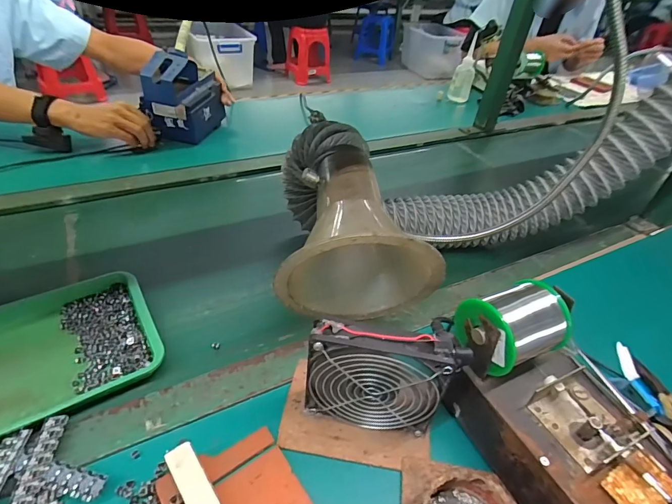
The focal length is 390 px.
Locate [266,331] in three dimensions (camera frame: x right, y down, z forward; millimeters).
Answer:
(-86, 98, 484)

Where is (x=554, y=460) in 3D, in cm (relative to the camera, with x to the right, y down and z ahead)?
(17.2, 16.4, 30.8)

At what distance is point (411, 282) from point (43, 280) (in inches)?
18.82

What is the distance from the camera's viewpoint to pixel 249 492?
33.1cm

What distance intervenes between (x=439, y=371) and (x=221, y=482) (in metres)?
0.209

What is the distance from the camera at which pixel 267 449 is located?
360 mm

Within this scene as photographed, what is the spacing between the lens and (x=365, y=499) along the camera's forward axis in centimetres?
33.7

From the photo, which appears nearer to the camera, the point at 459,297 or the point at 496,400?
the point at 496,400

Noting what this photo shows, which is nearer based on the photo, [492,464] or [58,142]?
[492,464]

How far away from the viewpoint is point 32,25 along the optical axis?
3.022 feet

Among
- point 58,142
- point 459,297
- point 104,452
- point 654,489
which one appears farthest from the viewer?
point 58,142

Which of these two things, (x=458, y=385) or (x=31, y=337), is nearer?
(x=458, y=385)

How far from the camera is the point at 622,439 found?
1.006ft

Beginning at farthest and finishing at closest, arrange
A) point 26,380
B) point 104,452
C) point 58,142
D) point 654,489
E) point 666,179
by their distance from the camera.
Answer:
point 58,142, point 666,179, point 26,380, point 104,452, point 654,489

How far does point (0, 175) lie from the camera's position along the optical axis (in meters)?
0.682

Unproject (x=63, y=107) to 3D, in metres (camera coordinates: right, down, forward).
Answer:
(-0.498, -0.265, 0.716)

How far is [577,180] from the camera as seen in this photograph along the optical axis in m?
0.550

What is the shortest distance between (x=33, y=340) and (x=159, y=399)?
17.0cm

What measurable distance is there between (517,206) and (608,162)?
0.413ft

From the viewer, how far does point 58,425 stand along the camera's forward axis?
0.349m

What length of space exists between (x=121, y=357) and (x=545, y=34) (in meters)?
1.863

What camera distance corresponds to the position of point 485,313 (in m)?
0.334

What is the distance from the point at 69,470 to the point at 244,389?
15.5 cm
